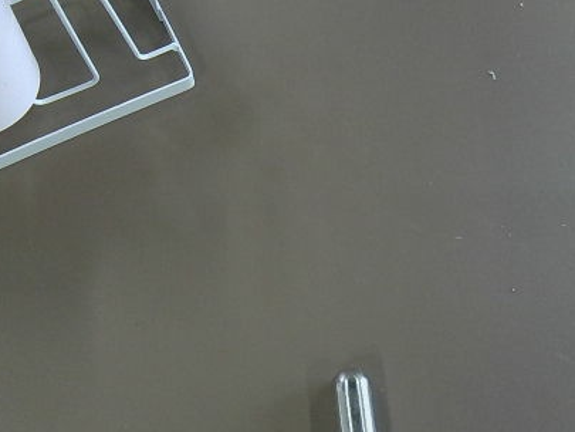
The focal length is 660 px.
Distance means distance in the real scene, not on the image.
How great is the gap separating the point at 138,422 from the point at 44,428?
0.055 m

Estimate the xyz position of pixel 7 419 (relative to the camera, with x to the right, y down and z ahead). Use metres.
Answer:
(-0.166, 0.121, 0.400)

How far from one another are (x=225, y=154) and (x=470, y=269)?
0.596ft

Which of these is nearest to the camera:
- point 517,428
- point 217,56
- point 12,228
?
point 517,428

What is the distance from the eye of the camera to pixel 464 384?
41.0 cm

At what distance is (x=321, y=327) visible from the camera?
0.419 meters

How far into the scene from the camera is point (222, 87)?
464mm

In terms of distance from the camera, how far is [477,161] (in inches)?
17.84

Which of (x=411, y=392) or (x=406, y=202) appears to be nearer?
(x=411, y=392)

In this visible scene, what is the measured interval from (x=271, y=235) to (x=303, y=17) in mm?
163

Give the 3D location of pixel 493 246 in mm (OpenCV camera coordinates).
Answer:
(139, 20, 436)

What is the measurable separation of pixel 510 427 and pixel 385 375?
0.279 feet

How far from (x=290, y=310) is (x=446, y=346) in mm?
103

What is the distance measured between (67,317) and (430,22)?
0.323 m

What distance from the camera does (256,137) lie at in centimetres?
45.4

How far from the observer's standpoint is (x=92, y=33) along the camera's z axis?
1.547 ft

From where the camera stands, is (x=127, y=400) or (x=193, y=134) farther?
(x=193, y=134)

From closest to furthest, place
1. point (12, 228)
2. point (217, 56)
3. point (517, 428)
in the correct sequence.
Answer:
1. point (517, 428)
2. point (12, 228)
3. point (217, 56)

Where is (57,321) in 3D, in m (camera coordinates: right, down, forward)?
(-0.142, 0.066, 0.417)

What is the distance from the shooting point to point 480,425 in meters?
0.403

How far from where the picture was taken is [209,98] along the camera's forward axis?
462 millimetres

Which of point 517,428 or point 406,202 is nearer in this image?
point 517,428

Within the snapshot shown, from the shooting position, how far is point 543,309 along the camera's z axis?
42.5 cm
